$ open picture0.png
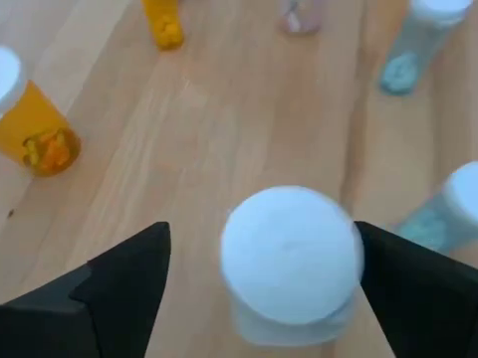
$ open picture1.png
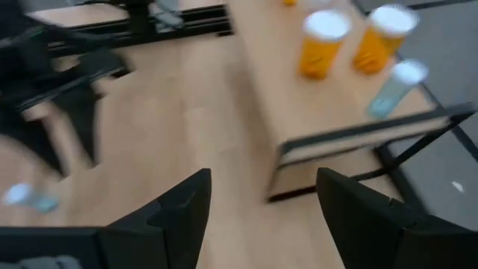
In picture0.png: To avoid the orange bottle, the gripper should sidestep right.
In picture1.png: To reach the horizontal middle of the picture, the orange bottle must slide left.
